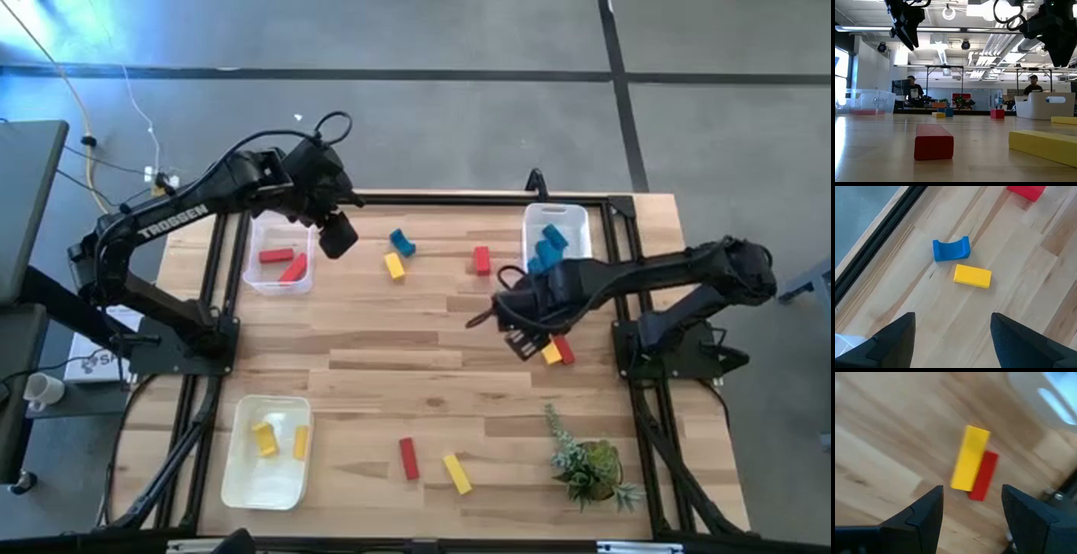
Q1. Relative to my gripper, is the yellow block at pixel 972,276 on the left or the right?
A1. Right

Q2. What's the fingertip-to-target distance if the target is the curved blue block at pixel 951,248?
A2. ~255mm

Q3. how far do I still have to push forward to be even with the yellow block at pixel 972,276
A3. ~224mm

